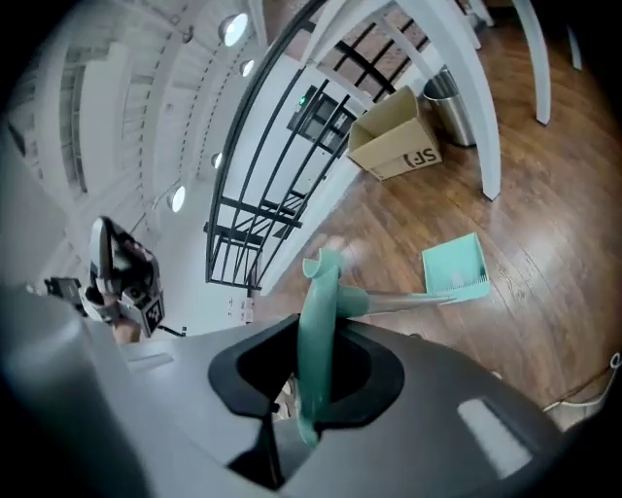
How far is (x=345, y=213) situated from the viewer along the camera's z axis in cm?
111.2

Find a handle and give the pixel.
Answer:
(317,321)

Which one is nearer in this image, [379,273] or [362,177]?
[379,273]

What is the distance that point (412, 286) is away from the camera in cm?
56.9

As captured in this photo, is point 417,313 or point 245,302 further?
point 245,302

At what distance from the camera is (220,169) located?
92.5cm

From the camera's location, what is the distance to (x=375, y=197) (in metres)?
0.876

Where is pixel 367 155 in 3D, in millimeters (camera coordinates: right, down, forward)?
(291, -467, 663)

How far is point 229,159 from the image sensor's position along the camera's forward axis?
901 millimetres

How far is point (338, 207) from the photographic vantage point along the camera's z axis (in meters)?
1.204

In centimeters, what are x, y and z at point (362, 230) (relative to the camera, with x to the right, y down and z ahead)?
(33.0, -10.1, 92.7)

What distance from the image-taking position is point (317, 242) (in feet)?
4.460

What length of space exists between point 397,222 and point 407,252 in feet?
0.585

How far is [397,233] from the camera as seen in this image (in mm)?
699

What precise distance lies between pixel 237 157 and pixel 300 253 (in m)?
5.530

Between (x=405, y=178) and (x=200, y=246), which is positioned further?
(x=200, y=246)

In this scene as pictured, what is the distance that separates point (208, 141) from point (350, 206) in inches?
253.16

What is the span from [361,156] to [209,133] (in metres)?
6.446
